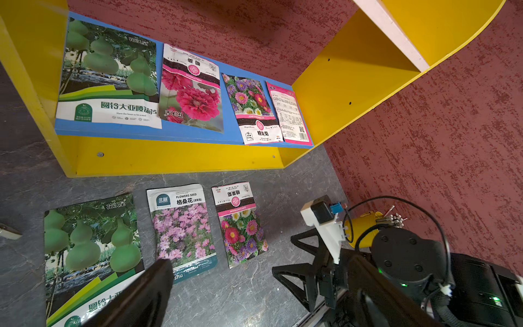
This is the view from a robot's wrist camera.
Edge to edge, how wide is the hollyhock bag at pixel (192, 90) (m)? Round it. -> Close to 0.11 meters.
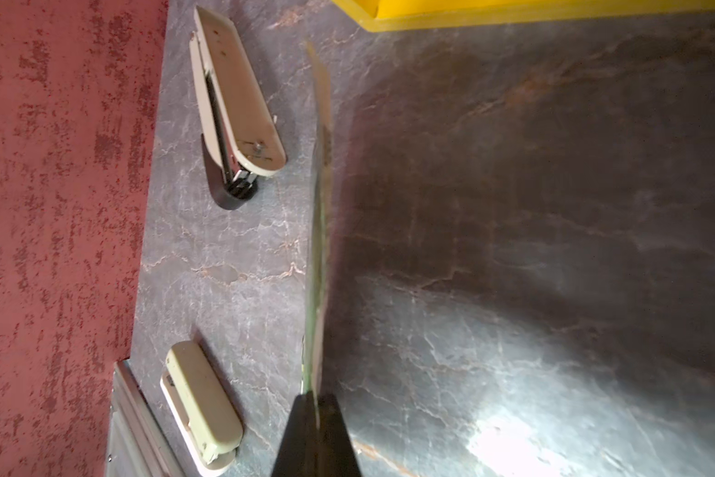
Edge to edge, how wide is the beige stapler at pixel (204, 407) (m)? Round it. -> Close to 0.05 meters.
